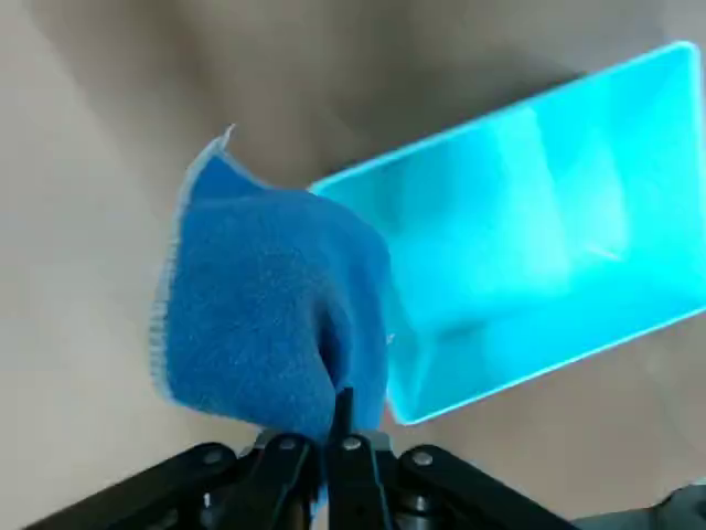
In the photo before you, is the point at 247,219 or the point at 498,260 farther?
the point at 498,260

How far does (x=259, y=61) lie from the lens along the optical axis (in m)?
0.384

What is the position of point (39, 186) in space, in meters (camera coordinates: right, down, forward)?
(-0.294, -0.079, 0.395)

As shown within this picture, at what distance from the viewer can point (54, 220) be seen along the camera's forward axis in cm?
40.6

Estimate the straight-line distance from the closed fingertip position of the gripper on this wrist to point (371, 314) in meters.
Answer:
0.039

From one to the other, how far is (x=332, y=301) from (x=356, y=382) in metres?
0.030

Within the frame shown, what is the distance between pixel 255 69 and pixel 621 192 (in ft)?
1.283

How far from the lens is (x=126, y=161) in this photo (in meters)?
0.397

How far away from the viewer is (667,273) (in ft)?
1.440

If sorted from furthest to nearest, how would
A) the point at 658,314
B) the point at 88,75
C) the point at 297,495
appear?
the point at 658,314
the point at 88,75
the point at 297,495

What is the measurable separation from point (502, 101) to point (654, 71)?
12.7 cm

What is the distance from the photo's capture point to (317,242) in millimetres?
149

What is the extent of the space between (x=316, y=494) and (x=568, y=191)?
42.9 cm

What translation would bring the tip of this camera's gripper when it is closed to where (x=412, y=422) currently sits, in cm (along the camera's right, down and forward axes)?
(6.4, 9.6, 25.9)

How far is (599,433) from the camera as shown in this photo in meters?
0.565

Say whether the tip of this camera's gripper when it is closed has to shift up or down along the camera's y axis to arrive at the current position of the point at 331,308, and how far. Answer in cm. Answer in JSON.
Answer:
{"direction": "up", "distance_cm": 3.8}

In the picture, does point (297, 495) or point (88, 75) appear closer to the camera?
point (297, 495)

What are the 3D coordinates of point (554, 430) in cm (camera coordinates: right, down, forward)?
(26.0, 20.7, 55.5)

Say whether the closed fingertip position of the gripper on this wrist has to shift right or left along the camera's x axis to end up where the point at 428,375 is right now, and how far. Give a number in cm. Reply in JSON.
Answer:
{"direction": "right", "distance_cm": 8.6}

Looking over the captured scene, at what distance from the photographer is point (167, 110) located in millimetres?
388

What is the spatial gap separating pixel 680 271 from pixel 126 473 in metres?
0.647

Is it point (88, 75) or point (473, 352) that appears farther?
point (473, 352)

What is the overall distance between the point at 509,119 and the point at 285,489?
1.377ft

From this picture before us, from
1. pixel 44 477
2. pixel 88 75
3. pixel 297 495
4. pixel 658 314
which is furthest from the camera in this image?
pixel 44 477

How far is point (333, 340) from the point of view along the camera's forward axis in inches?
5.69

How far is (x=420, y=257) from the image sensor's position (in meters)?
0.452

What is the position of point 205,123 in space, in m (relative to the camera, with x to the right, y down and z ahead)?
(-0.138, -0.137, 0.395)
